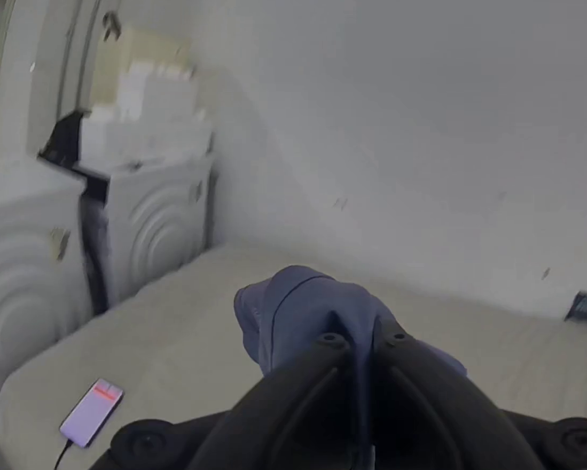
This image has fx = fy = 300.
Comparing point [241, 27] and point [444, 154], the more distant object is point [241, 27].
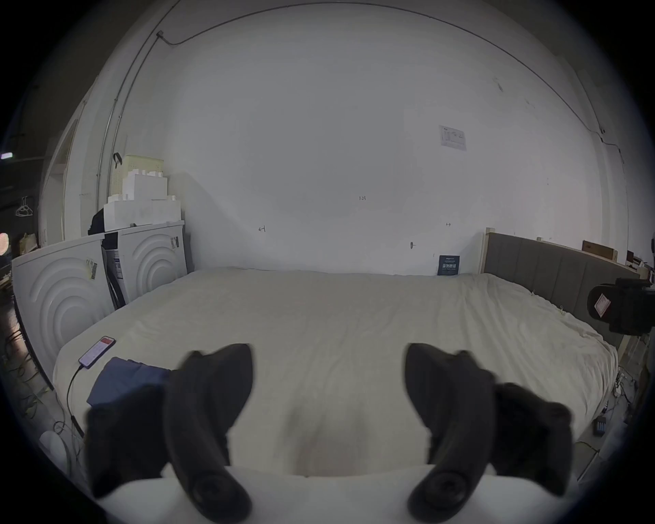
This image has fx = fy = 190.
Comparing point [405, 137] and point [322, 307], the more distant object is point [405, 137].
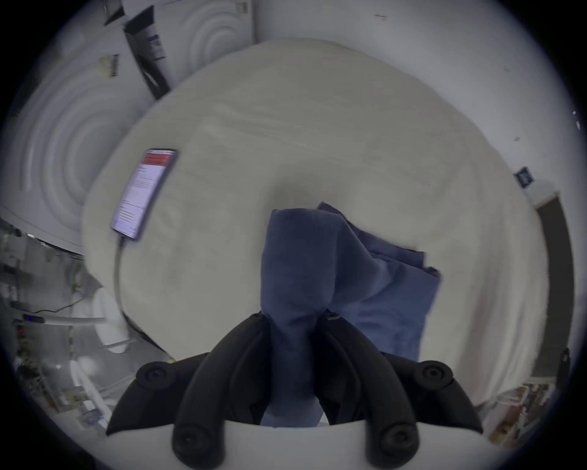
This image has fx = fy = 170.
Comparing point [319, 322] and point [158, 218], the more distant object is point [158, 218].
